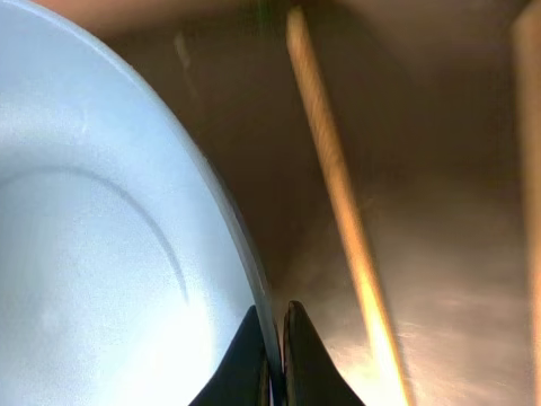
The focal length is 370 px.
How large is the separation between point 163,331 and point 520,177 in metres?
0.148

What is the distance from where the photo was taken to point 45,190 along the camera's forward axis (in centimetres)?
14.3

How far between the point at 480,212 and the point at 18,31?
18.9 centimetres

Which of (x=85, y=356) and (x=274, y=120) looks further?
(x=274, y=120)

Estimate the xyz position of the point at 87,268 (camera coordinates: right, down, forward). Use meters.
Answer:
(-0.071, 0.025, 0.140)

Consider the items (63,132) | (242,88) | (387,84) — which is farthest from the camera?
(242,88)

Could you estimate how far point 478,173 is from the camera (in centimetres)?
14.8

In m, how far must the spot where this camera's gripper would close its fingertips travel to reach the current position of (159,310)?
0.058

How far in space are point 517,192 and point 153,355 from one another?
0.153m

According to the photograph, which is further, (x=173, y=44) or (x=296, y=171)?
(x=173, y=44)

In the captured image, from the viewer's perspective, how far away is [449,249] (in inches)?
5.93

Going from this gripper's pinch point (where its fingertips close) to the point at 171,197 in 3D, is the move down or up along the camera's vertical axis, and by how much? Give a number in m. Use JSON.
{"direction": "up", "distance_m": 0.036}

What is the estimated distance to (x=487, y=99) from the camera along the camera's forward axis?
0.147 metres

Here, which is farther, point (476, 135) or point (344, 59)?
point (344, 59)

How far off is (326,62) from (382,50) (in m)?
0.026

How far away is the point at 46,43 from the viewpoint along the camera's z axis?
13.2 cm

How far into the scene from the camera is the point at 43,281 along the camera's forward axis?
0.471 ft

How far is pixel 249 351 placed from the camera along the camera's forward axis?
7.2 cm

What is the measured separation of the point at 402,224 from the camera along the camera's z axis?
158mm

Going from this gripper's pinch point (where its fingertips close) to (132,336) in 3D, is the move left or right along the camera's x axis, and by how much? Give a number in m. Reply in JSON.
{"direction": "left", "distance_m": 0.051}

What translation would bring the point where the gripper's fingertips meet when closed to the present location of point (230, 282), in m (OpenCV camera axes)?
(-0.014, -0.006, 0.036)

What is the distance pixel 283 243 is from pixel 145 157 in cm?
7.7

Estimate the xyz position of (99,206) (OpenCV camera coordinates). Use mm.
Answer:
(-66, 2, 140)

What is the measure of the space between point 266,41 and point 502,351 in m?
0.173

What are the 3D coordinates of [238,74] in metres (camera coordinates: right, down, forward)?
(-0.017, -0.067, 0.190)

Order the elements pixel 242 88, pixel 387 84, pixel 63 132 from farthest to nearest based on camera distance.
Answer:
pixel 242 88
pixel 387 84
pixel 63 132

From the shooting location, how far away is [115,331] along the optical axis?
138 millimetres
